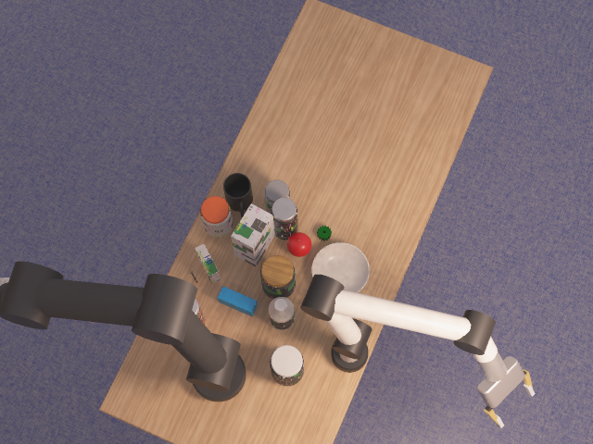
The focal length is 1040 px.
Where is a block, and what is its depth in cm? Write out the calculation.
Position in the image: (237, 301)
Opposite edges: (220, 293), (254, 309)
Apparent size = sqrt((254 - 220)^2 + (309 - 293)^2) = 38 px
Actual size ≈ 9.6 cm
Depth = focal length * actual size / apparent size = 1040 * 9.6 / 38 = 262.7 cm
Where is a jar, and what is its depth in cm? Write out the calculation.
Position in the image: (286, 365)
Opposite edges: (270, 365), (303, 365)
Apparent size = 303 - 270 = 33 px
Actual size ≈ 7.9 cm
Depth = focal length * actual size / apparent size = 1040 * 7.9 / 33 = 249.0 cm
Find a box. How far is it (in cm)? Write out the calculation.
Position in the image: (208, 264)
Opposite edges: (199, 246), (216, 281)
Apparent size = sqrt((216 - 199)^2 + (281 - 246)^2) = 39 px
Actual size ≈ 10.2 cm
Depth = focal length * actual size / apparent size = 1040 * 10.2 / 39 = 272.0 cm
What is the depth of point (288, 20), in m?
3.781
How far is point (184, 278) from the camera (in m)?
2.650
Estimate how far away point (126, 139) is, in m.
3.632
